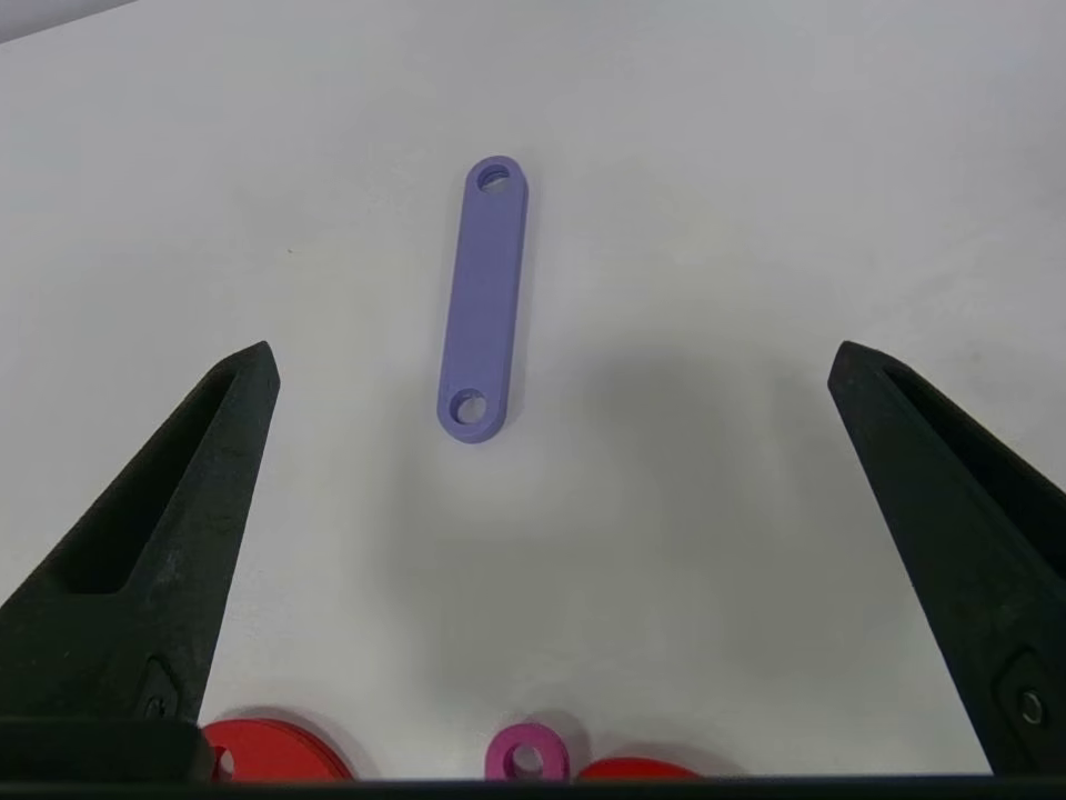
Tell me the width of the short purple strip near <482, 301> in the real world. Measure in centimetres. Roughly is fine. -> around 2 centimetres
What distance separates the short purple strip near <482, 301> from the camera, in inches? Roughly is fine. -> around 8 inches
